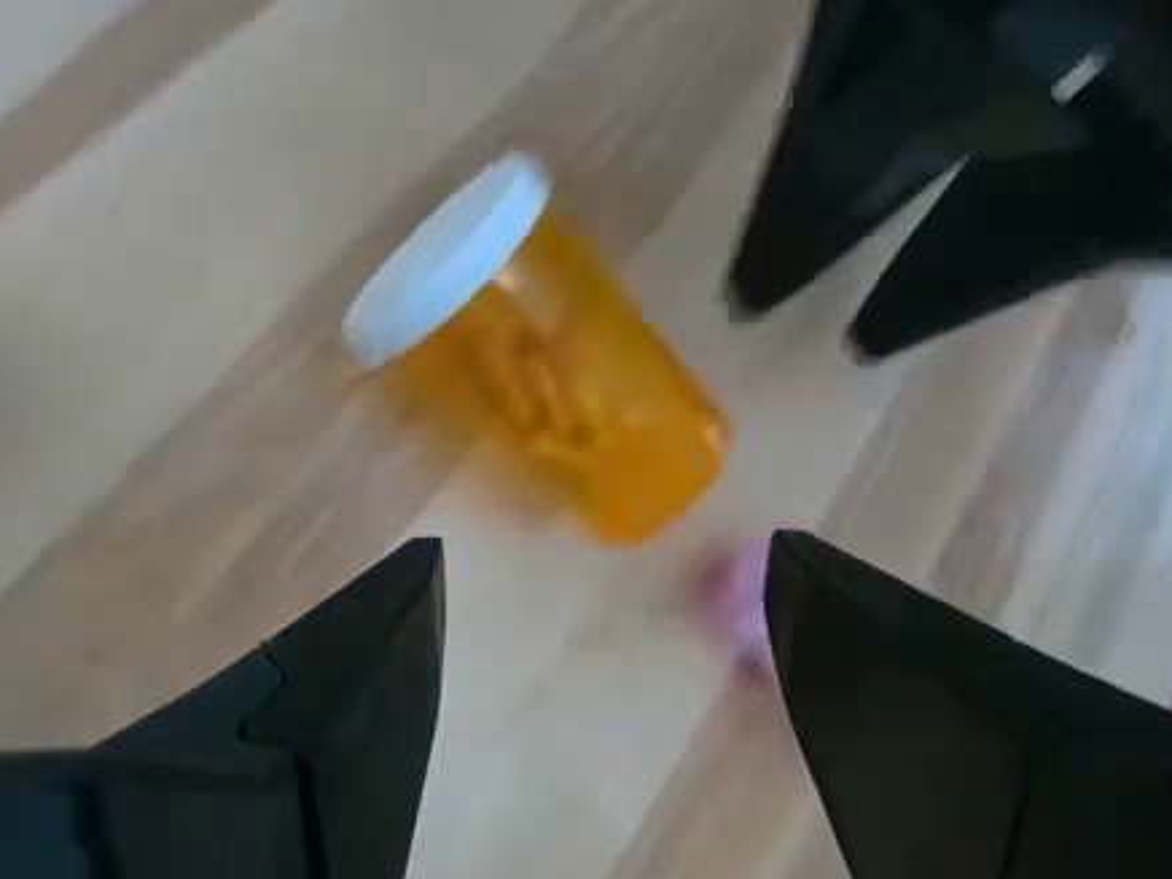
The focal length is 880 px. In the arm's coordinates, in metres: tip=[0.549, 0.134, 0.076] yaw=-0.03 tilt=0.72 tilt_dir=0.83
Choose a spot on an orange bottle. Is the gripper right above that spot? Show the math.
Orange bottle: at (541, 358)
Where the gripper would land: (406, 566)
Error right in the image ≈ 0.016 m
Error up in the image ≈ 0.037 m
Image right, in the arm's axes = (cos(yaw), sin(yaw)) = (cos(-0.03), sin(-0.03)) = (1.000, -0.030)
Image up, in the arm's axes = (-sin(yaw), cos(yaw)) = (0.030, 1.000)
Move = error right * image right + error up * image up = 0.016 * (1.000, -0.030) + 0.037 * (0.030, 1.000) = (0.017, 0.037) m
New position = tip + move = (0.549, 0.134) + (0.017, 0.037) = (0.566, 0.171) m
Distance to move = sqrt(0.017^2 + 0.037^2) = 0.041 m
Lined up (within 0.02 m)? 0.041 >= 0.02, so no
